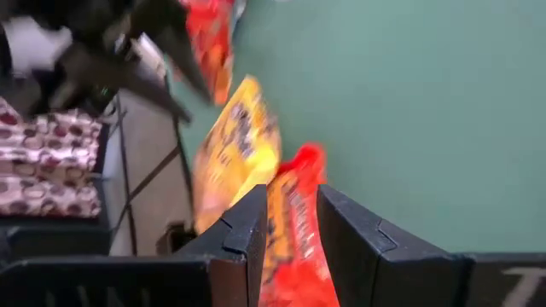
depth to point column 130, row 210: 2.339 metres.
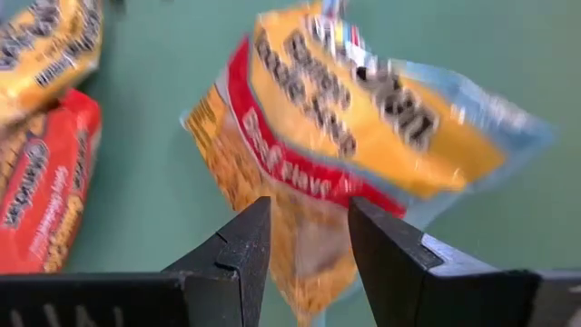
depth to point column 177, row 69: 0.209 metres.
